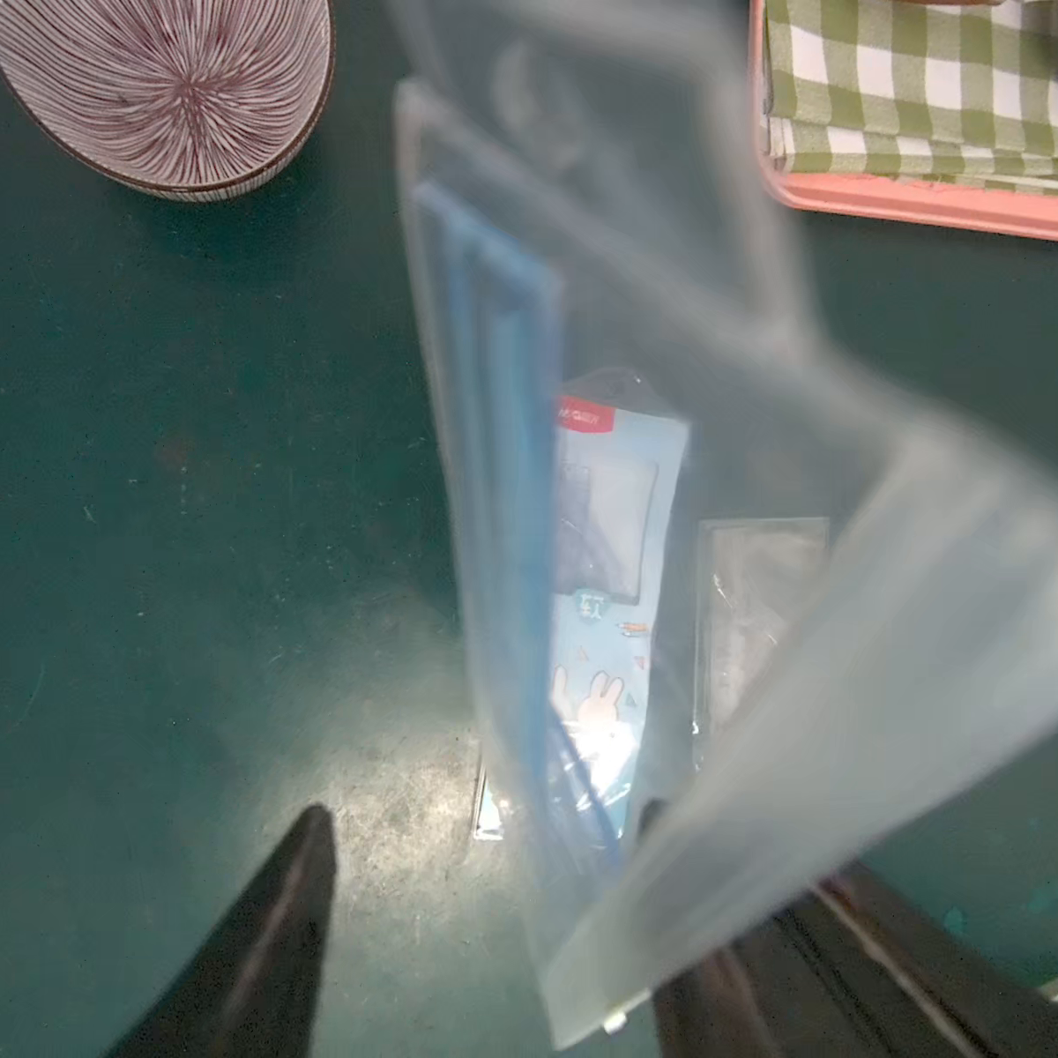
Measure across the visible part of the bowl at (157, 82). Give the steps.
Physical span ≈ 10.0 cm
Edges: (19, 101), (325, 101)
Span in the image = 325 - 19 = 306 px
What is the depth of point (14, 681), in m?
0.255
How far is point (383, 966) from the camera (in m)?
0.302
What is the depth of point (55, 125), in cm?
20.0
